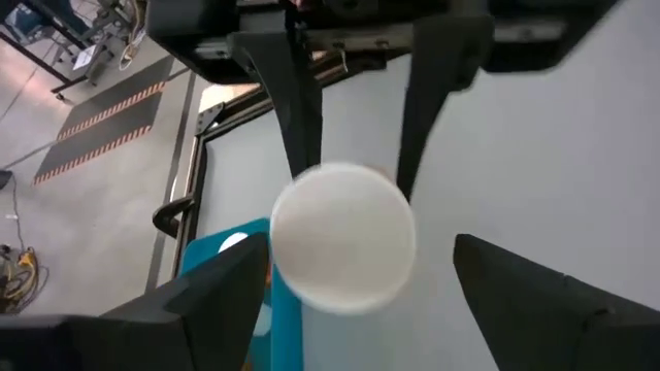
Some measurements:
To grasp the white cap at x=345, y=237, what opening width is needed? Answer: A gripper closing on the white cap at x=345, y=237 needs an opening of about 43 mm.
depth from camera for the white cap at x=345, y=237 Answer: The z-distance from the camera to the white cap at x=345, y=237 is 97 mm.
